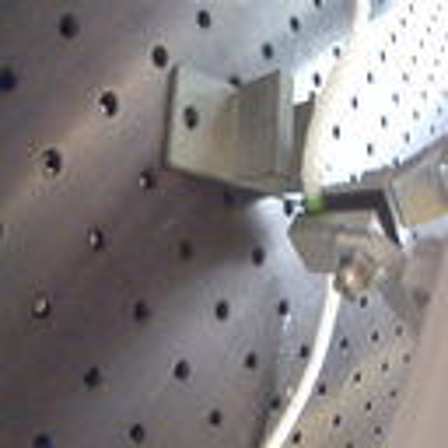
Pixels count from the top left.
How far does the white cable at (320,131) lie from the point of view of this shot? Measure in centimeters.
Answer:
12.1 cm
